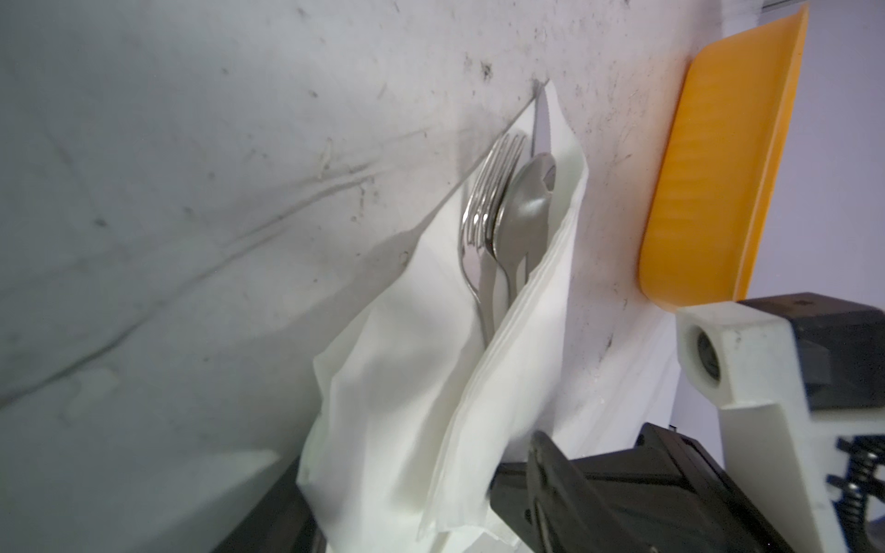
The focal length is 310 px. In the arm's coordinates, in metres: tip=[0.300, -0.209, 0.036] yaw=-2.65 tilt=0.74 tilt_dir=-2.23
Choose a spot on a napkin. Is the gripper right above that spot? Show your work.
Napkin: pixel (428, 400)
Going straight down, the gripper lands at: (402, 425)
Offset right in the picture ≈ 0.012 m
Offset up in the picture ≈ 0.004 m
Picture right, in the arm's axes = (cos(yaw), sin(yaw)) = (cos(-2.65), sin(-2.65)) = (-0.882, -0.472)
Picture up, in the arm's axes = (-sin(yaw), cos(yaw)) = (0.472, -0.882)
Move = offset right · picture right + offset up · picture up = 0.012 · (-0.882, -0.472) + 0.004 · (0.472, -0.882) = (-0.009, -0.009) m
Goal = tip + move = (0.300, -0.209) + (-0.009, -0.009) = (0.291, -0.218) m
Length of the move = √((-0.009)² + (-0.009)²) = 0.013 m
Lined up (within 0.02 m)? 0.013 < 0.02, so yes
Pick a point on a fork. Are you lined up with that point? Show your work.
Fork: pixel (477, 221)
Going straight down, the gripper lands at: (402, 425)
Offset right in the picture ≈ 0.040 m
Offset up in the picture ≈ 0.062 m
Picture right, in the arm's axes = (cos(yaw), sin(yaw)) = (cos(-2.65), sin(-2.65)) = (-0.882, -0.472)
Picture up, in the arm's axes = (-sin(yaw), cos(yaw)) = (0.472, -0.882)
Move = offset right · picture right + offset up · picture up = 0.040 · (-0.882, -0.472) + 0.062 · (0.472, -0.882) = (-0.006, -0.074) m
Goal = tip + move = (0.300, -0.209) + (-0.006, -0.074) = (0.294, -0.283) m
Length of the move = √((-0.006)² + (-0.074)²) = 0.074 m
Lined up (within 0.02 m)? 0.074 ≥ 0.02, so no
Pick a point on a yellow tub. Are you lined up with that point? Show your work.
Yellow tub: pixel (714, 191)
Going straight down, the gripper lands at: (402, 425)
Offset right in the picture ≈ 0.266 m
Offset up in the picture ≈ 0.079 m
Picture right, in the arm's axes = (cos(yaw), sin(yaw)) = (cos(-2.65), sin(-2.65)) = (-0.882, -0.472)
Picture up, in the arm's axes = (-sin(yaw), cos(yaw)) = (0.472, -0.882)
Move = offset right · picture right + offset up · picture up = 0.266 · (-0.882, -0.472) + 0.079 · (0.472, -0.882) = (-0.197, -0.195) m
Goal = tip + move = (0.300, -0.209) + (-0.197, -0.195) = (0.103, -0.404) m
Length of the move = √((-0.197)² + (-0.195)²) = 0.277 m
Lined up (within 0.02 m)? 0.277 ≥ 0.02, so no
